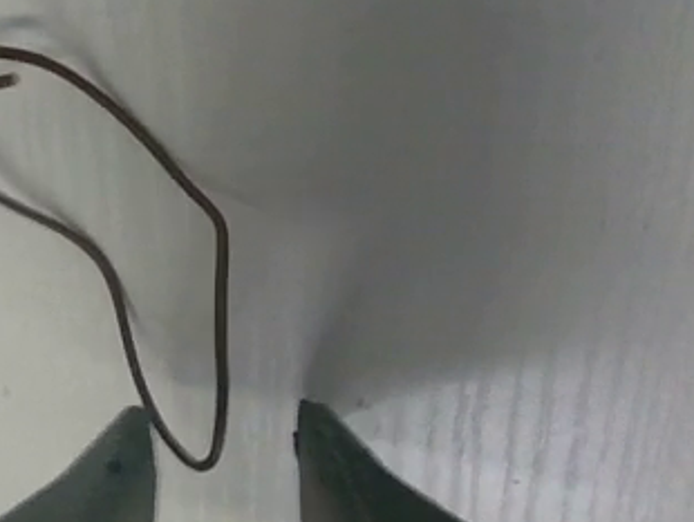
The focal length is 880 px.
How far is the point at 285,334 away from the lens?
0.148 metres

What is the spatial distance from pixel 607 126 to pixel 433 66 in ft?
0.079

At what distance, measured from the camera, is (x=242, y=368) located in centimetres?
15.3

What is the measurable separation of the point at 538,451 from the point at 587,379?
0.016 metres

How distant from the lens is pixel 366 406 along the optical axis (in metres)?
0.150

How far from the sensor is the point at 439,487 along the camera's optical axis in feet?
0.509

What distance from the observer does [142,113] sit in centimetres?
13.5

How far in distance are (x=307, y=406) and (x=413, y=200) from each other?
0.125ft

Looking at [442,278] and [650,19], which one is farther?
[442,278]

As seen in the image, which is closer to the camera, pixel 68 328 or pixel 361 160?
pixel 361 160

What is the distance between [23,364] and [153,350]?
0.030 meters

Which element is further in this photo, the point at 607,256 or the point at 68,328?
the point at 68,328

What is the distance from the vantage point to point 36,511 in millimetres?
92

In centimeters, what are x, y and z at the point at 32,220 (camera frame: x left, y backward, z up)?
(5.5, -14.9, 0.7)

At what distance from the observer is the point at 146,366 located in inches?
6.21

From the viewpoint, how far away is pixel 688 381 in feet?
0.444

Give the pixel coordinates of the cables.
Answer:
(224, 317)

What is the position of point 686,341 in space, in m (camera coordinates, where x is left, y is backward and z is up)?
(-0.048, -0.132, -0.012)
